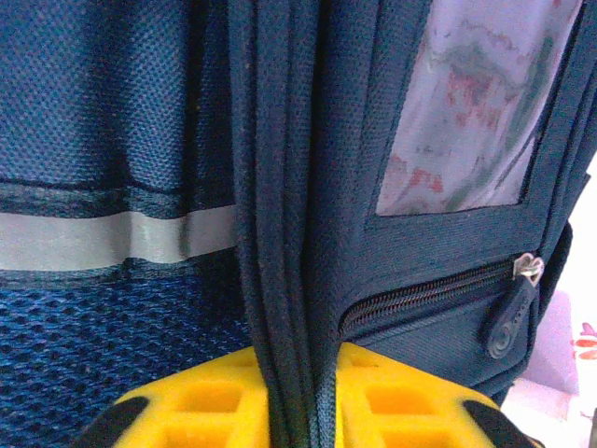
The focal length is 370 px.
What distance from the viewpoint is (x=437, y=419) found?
5.8cm

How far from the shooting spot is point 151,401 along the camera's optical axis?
0.063 metres

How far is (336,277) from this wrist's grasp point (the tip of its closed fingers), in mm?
30

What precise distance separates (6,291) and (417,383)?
0.322 ft

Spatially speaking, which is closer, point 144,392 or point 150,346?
point 144,392

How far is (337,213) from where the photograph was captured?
7.0 centimetres

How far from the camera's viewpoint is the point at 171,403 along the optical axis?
6.3 cm

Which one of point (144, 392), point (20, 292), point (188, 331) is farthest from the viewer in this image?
point (188, 331)

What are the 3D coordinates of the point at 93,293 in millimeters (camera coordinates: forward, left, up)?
(99, 56, -19)

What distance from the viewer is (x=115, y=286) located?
0.102 meters

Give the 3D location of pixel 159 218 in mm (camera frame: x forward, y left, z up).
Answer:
(97, 37, 1)

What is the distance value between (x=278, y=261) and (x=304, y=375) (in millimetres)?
25

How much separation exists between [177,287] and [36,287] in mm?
35

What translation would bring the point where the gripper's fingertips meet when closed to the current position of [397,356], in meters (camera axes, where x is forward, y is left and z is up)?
(0.025, -0.032, -0.014)

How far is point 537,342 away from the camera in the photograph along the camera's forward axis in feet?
2.344

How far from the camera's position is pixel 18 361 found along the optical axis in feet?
0.307

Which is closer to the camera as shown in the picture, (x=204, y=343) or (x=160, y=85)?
(x=160, y=85)

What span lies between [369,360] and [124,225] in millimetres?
70

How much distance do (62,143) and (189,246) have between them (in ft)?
0.133

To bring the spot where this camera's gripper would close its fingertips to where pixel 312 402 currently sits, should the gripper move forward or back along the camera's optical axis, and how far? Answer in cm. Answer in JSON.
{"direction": "back", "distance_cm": 2.1}

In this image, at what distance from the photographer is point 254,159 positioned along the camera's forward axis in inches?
2.42

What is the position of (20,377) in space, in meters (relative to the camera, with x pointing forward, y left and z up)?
(0.094, 0.072, -0.040)

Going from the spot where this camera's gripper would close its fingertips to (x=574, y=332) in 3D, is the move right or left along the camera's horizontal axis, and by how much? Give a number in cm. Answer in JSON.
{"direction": "right", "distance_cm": 51.4}

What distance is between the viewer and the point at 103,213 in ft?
0.302

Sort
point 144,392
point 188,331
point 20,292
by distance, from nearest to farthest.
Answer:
point 144,392 < point 20,292 < point 188,331

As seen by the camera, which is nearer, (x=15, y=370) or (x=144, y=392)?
(x=144, y=392)

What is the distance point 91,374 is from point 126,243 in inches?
1.55
